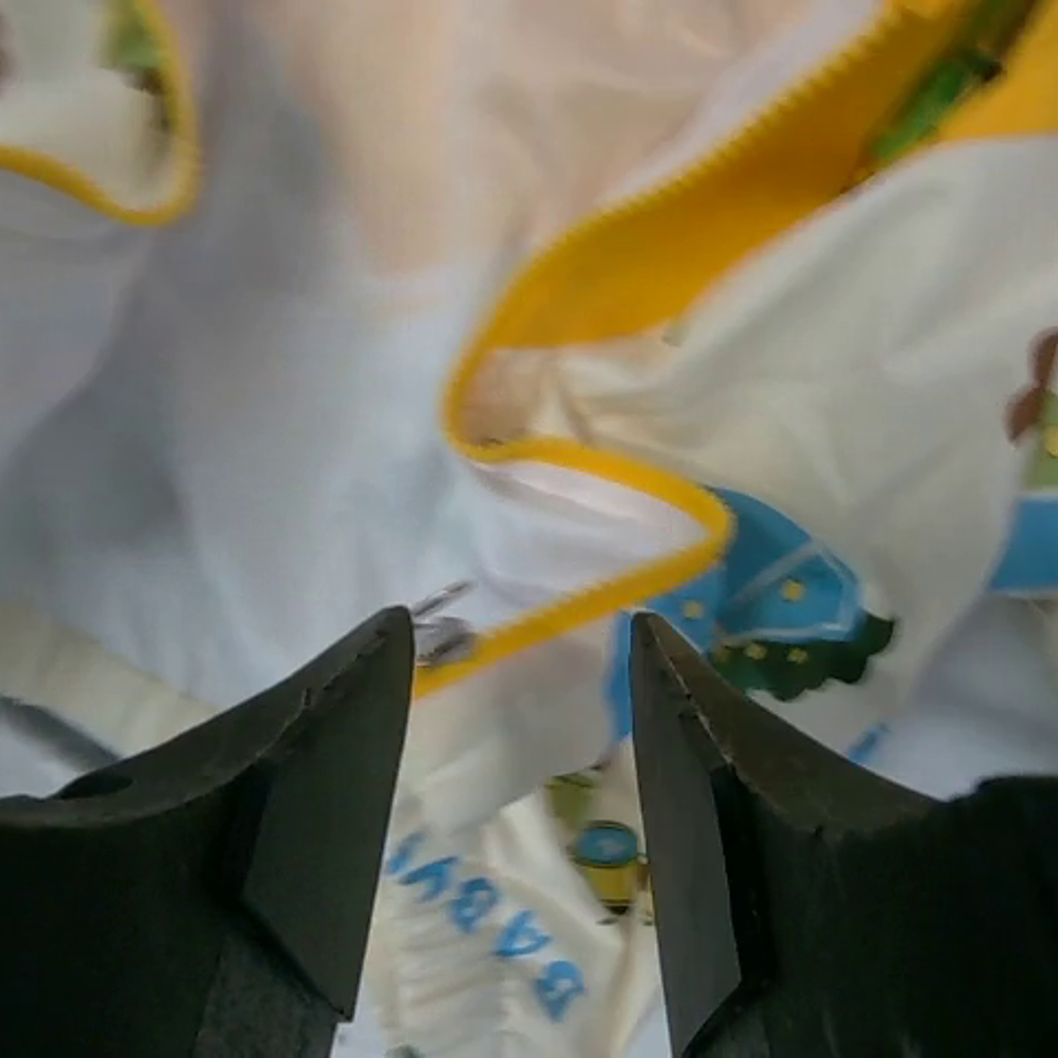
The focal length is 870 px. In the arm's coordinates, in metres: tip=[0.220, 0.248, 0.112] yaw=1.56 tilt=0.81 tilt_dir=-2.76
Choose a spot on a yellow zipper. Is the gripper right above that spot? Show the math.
Yellow zipper: at (895, 60)
Going straight down, the gripper lands at: (568, 601)
Gap right in the image ≈ 0.055 m
Gap up in the image ≈ 0.102 m
Image right, in the arm's axes = (cos(yaw), sin(yaw)) = (cos(1.56), sin(1.56)) = (0.011, 1.000)
Image up, in the arm's axes = (-sin(yaw), cos(yaw)) = (-1.000, 0.011)
Move = gap right * image right + gap up * image up = 0.055 * (0.011, 1.000) + 0.102 * (-1.000, 0.011) = (-0.101, 0.056) m
Target = tip + move = (0.220, 0.248) + (-0.101, 0.056) = (0.119, 0.304) m
Distance to move = sqrt((-0.101)^2 + 0.056^2) = 0.115 m
Lined up (within 0.02 m)? 0.115 >= 0.02, so no
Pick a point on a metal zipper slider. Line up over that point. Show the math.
Metal zipper slider: at (446, 640)
Going straight down, the gripper lands at: (568, 601)
Gap right in the image ≈ -0.024 m
Gap up in the image ≈ -0.008 m
Image right, in the arm's axes = (cos(yaw), sin(yaw)) = (cos(1.56), sin(1.56)) = (0.011, 1.000)
Image up, in the arm's axes = (-sin(yaw), cos(yaw)) = (-1.000, 0.011)
Move = gap right * image right + gap up * image up = -0.024 * (0.011, 1.000) + (-0.008) * (-1.000, 0.011) = (0.008, -0.024) m
Target = tip + move = (0.220, 0.248) + (0.008, -0.024) = (0.228, 0.224) m
Distance to move = sqrt(0.008^2 + (-0.024)^2) = 0.025 m
Lined up before moving (within 0.02 m)? 0.025 >= 0.02, so no
